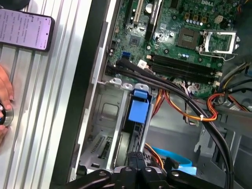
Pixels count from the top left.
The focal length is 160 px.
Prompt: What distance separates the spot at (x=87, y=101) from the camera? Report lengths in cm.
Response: It's 18.8 cm away.

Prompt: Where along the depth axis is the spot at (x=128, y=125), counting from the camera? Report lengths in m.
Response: I'd say 0.203 m.

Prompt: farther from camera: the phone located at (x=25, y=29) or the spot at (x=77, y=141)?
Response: The phone located at (x=25, y=29), by depth.

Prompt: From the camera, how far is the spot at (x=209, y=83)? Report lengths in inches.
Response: Looks like 12.9 in.

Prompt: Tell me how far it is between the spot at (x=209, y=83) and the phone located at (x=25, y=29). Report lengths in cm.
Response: It's about 42.1 cm.

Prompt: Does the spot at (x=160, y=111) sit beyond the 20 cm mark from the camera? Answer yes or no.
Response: Yes.

